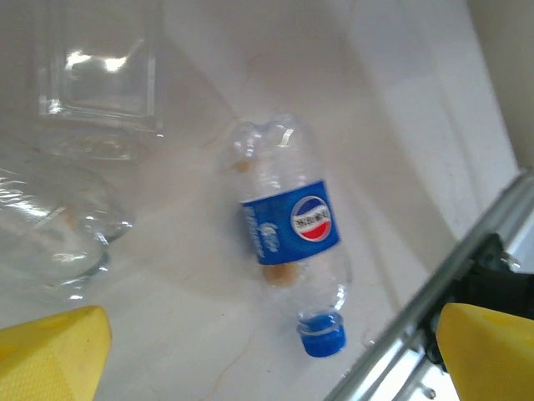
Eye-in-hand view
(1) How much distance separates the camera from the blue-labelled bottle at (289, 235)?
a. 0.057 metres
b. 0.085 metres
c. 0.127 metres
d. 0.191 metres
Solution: d.
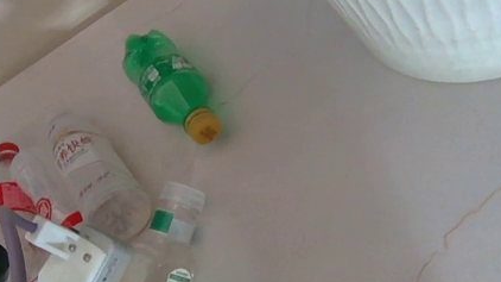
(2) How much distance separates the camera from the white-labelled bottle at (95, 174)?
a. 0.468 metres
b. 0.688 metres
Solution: a.
